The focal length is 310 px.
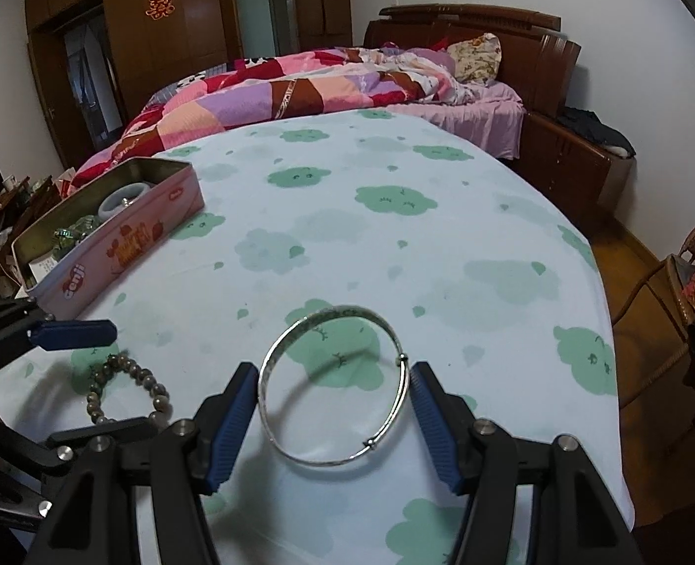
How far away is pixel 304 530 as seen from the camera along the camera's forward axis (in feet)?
0.293

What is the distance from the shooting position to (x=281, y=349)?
0.131 metres

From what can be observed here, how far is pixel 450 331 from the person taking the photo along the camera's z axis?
0.158 m

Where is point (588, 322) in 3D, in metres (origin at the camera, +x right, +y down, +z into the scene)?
(0.154, 0.024, 0.146)

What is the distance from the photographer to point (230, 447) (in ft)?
0.251

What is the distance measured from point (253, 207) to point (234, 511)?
0.789ft

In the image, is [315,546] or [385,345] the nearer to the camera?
[315,546]

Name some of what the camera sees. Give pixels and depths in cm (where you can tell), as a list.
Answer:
- pale grey bangle [123,197]
- counter [439,260]: 19.9 cm
- pink rectangular tin box [113,245]: 19.5 cm
- thin engraved silver bangle [335,389]

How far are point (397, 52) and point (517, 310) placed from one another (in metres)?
2.201

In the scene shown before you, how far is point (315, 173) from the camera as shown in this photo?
0.298 m

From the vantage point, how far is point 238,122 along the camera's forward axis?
837 mm

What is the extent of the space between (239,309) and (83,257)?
0.144 metres

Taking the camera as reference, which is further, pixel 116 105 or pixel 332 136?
pixel 116 105

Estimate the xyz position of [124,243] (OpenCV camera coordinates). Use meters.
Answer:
(-0.188, -0.035, 0.205)

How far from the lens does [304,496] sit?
0.101 m

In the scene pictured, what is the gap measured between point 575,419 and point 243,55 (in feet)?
11.003

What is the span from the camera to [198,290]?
0.193 m

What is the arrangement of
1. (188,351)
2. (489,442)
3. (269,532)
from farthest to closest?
(188,351) > (269,532) > (489,442)
